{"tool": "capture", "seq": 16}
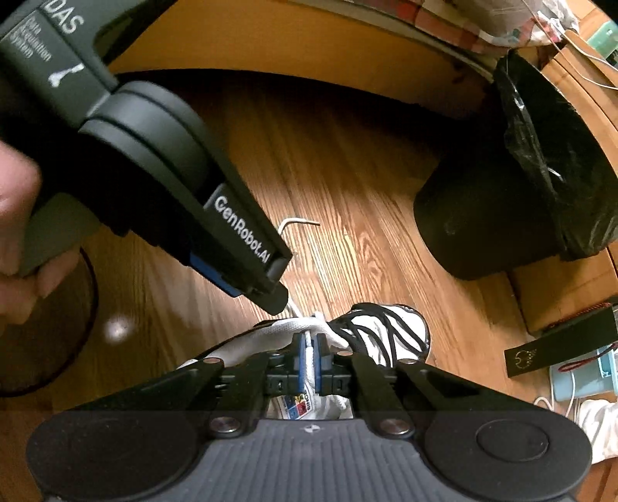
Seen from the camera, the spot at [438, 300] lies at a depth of 15.6 inches.
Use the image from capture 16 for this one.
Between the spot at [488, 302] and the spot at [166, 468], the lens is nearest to the spot at [166, 468].
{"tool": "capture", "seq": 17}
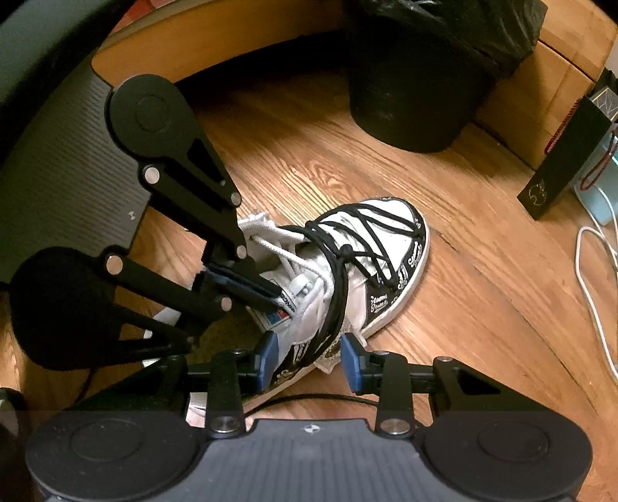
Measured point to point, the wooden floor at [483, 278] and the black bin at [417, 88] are 9.7 inches apart.
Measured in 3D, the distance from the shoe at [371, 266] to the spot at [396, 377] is 6.2 inches.
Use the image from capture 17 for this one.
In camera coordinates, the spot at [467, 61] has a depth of 8.5 inches.
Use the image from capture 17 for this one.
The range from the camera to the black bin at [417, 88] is 11.1 inches.
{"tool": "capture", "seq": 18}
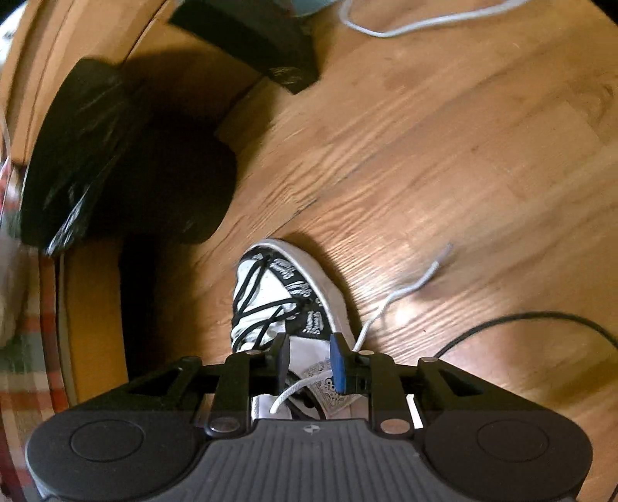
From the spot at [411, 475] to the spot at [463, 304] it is 7.7 inches.
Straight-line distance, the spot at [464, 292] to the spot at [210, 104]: 20.7 inches.
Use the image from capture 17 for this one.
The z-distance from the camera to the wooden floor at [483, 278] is 11.8 inches.
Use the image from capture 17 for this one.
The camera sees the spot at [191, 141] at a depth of 4.5 inches.
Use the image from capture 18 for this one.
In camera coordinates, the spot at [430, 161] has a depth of 9.2 inches.
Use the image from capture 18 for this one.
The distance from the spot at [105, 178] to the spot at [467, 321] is 15.0 inches.
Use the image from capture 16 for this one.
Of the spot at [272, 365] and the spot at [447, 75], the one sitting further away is the spot at [447, 75].
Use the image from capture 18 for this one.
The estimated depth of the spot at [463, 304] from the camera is 8.1 inches.
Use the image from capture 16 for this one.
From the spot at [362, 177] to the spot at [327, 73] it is 7.0 inches.
